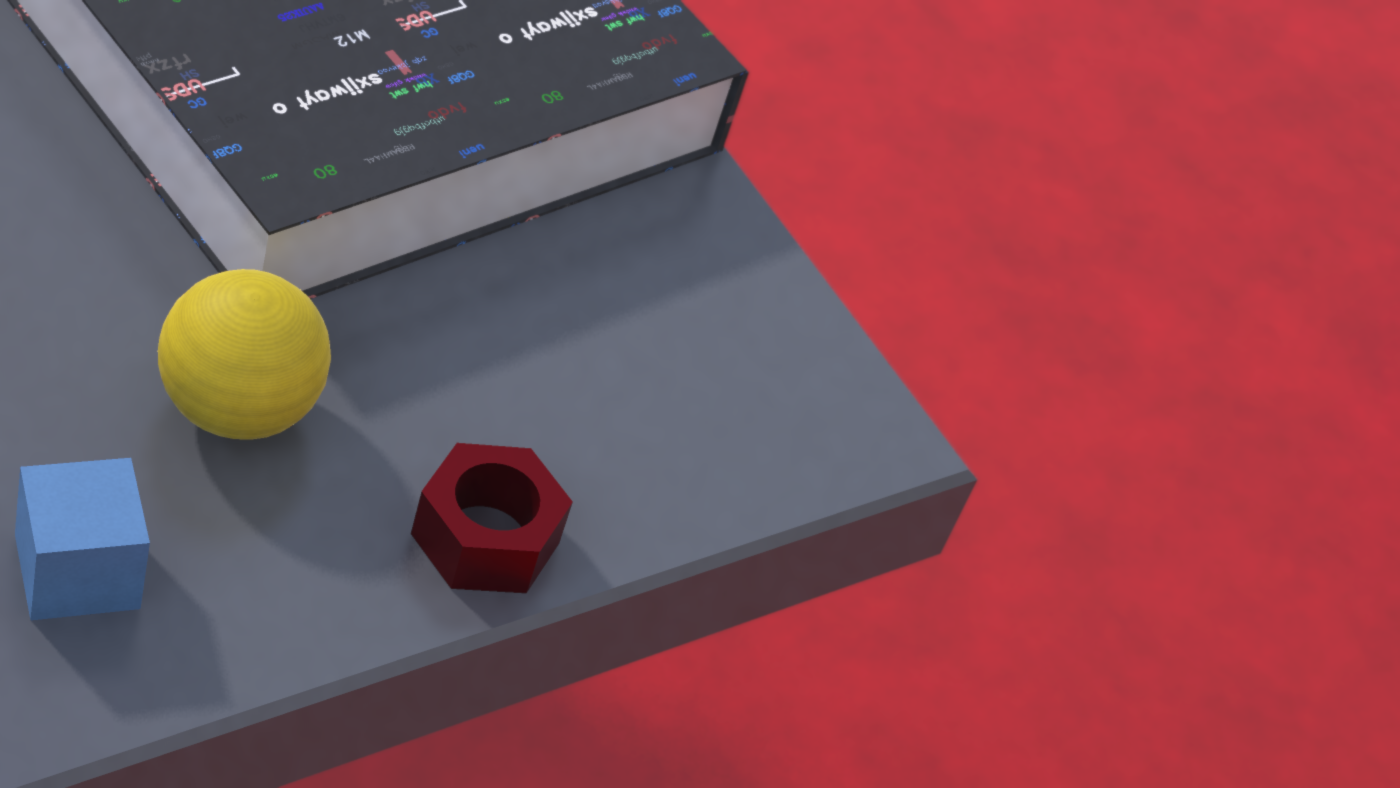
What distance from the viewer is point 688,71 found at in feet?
1.906

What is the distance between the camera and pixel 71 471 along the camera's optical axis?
0.474 m

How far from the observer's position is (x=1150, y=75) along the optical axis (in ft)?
5.850

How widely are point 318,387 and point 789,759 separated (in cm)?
85.5

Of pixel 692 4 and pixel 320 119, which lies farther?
pixel 692 4

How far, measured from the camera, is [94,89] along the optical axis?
22.19 inches

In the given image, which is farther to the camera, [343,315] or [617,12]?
[617,12]

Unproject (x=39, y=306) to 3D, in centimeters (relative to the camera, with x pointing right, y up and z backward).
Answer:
(-13.3, 1.8, -52.4)

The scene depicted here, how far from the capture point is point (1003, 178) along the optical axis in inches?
65.89

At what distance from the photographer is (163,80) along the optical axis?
0.539m

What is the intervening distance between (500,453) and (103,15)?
0.429 ft

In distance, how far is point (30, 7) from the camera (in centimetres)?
57.6

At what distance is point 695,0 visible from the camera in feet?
5.636

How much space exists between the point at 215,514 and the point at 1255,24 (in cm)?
146.5

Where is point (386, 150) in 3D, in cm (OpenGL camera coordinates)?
(-6.5, 5.0, -54.1)

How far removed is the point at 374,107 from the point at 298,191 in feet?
0.104

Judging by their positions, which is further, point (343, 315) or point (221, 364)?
point (343, 315)

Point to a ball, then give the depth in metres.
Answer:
[244,354], 0.491 metres
